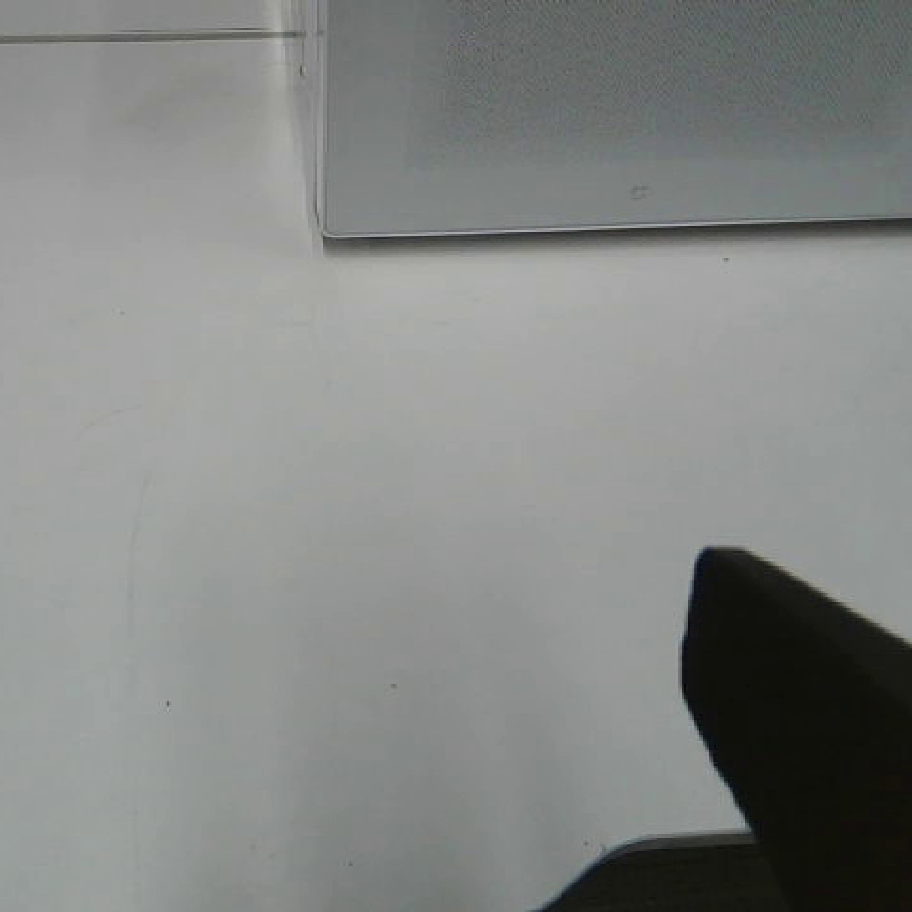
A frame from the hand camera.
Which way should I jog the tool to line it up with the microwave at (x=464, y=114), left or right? Right.
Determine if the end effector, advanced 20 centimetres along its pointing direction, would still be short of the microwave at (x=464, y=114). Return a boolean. true
